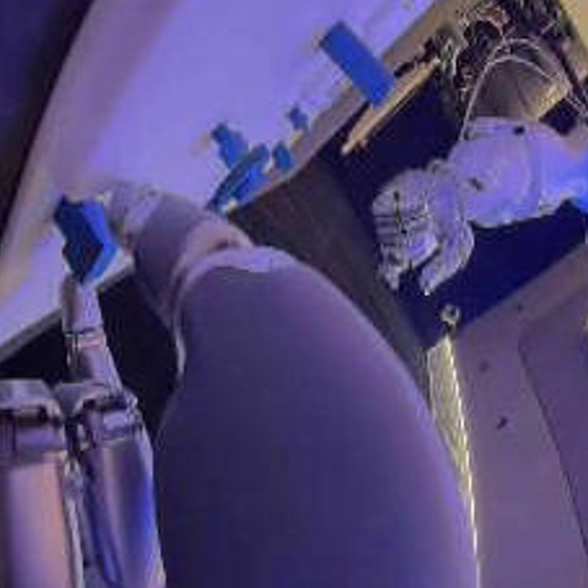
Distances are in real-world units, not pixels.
Please determine how far apart the spot at x=356, y=71 and the spot at x=45, y=32 are. Round it.
Approximately 0.14m.
Please determine how far apart the spot at x=151, y=161 and the spot at x=40, y=47 are. Round it.
Approximately 0.06m.
Please determine how far apart the spot at x=133, y=73 and the spot at x=330, y=34 are. Round it.
Approximately 0.12m.
I want to know how far the spot at x=133, y=73 is from the camera. Round it.
Approximately 0.07m.
What is the distance between the camera and the spot at x=45, y=32? Round it.
Approximately 0.06m.
Of the two, the spot at x=151, y=161 and the spot at x=356, y=71, which is closest to the camera?
The spot at x=151, y=161.
How far is the spot at x=40, y=47 from me, looking through this camera? Round it.
Approximately 0.06m.
